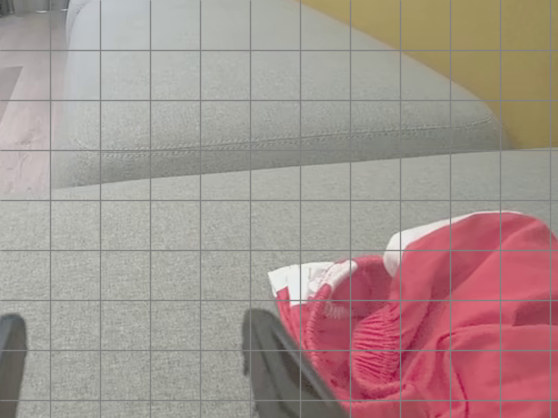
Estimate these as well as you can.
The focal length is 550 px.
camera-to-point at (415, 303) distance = 10 in
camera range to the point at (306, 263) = 14 in
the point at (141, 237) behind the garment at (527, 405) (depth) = 6 in
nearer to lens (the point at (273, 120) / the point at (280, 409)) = the point at (280, 409)
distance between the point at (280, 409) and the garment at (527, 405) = 6 in
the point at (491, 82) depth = 34 in
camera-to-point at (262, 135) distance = 26 in
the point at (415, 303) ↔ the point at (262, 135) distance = 18 in
